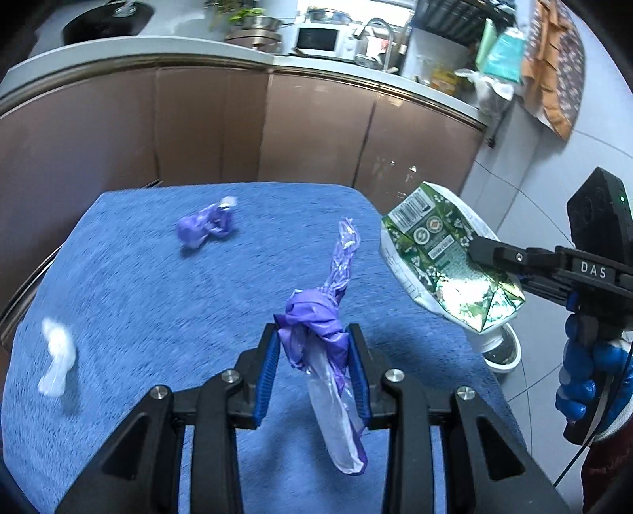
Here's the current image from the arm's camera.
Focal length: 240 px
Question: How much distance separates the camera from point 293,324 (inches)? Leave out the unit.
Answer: 4.4

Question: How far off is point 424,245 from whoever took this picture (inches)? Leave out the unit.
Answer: 6.5

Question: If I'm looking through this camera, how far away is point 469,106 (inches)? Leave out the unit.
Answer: 24.4

